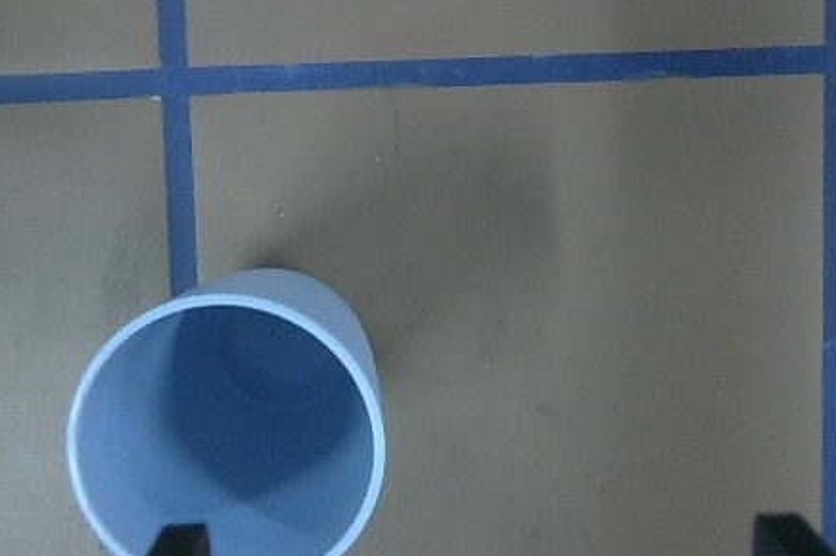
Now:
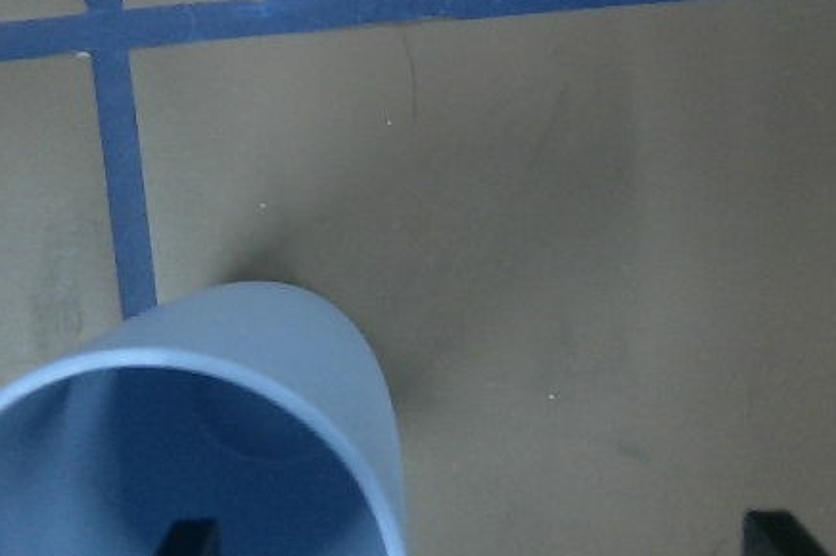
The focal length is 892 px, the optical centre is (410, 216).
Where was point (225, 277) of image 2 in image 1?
[251, 265]
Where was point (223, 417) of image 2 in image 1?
[243, 371]
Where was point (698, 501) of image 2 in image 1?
[594, 449]
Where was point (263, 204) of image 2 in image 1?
[282, 214]
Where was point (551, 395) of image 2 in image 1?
[488, 365]
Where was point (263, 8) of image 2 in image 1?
[290, 72]
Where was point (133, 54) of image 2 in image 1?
[192, 99]
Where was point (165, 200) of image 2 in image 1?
[209, 208]
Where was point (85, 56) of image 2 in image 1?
[157, 99]
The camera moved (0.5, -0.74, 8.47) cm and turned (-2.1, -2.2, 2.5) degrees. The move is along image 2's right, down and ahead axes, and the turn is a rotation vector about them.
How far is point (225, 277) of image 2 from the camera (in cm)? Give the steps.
Same point in image 1: (251, 265)
Lens distortion: small
With the camera's turn undone = (251, 265) rotated by (2.1, 2.2, -2.5) degrees = (288, 238)
Shift in x = 288 − 225 = 63 px
Pixels from centre = 288 − 410 = -122 px
Depth = (focal length × move right − pixels from centre × move ahead) ÷ shift = (892 × 0.5 − (-122) × 8.47) ÷ 63 = (446 − (-1033.34)) ÷ 63 = 1479.34 ÷ 63 = 23.5 cm
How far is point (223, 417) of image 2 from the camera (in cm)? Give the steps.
Same point in image 1: (243, 371)
Lens distortion: small
With the camera's turn undone = (243, 371) rotated by (2.1, 2.2, -2.5) degrees = (285, 343)
Shift in y = 343 − 417 = -74 px
Pixels from centre = 343 − 216 = 127 px
Depth = (focal length × move down − pixels from centre × move ahead) ÷ shift = (892 × (-0.74) − 127 × 8.47) ÷ (-74) = (-660.08 − 1075.69) ÷ (-74) = -1735.77 ÷ (-74) = 23.5 cm
